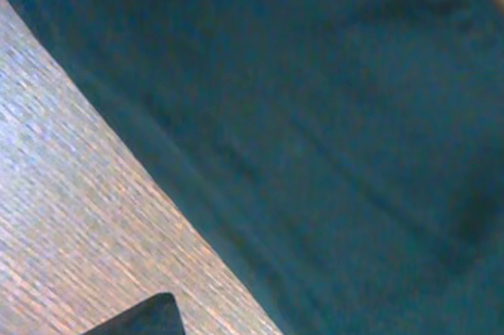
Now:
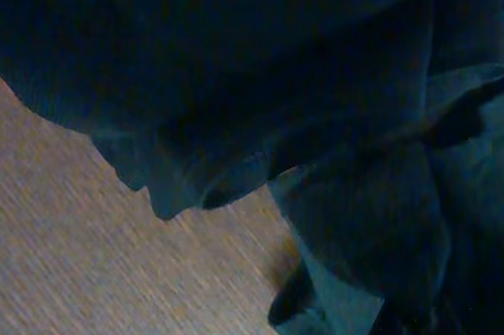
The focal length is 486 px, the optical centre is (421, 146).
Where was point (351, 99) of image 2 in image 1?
out of view
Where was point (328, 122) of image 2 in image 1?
out of view
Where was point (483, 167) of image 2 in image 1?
out of view
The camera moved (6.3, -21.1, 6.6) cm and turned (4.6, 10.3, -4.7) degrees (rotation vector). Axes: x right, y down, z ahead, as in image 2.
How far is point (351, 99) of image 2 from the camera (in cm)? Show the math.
In image 1: out of view, so can't triangulate
Depth ≈ 12.0 cm
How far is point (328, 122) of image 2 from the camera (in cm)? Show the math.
In image 1: out of view, so can't triangulate
Depth ≈ 11.9 cm
